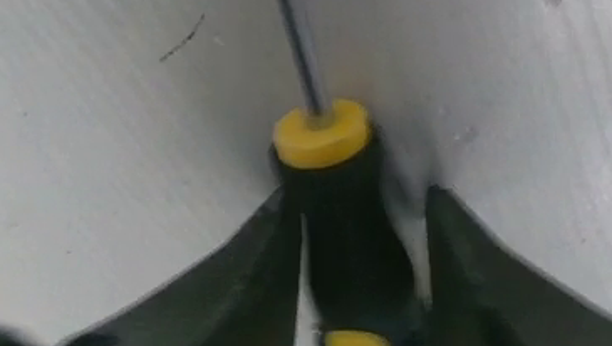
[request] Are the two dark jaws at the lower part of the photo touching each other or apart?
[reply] The two jaws are apart.
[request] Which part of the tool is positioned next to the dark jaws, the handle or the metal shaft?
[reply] The handle
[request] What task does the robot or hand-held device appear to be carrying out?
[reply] Grasping a screwdriver
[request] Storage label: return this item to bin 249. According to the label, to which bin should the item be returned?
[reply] Bin 249
[request] Distance between the screwdriver @ (346, 266) and the point at (569, 68) please
Answer in millimetres. A rough figure will do.
[reply] 56
[request] What's the depth of the point at (413, 62) in this frame in millimetres? A rough figure will do.
[reply] 130
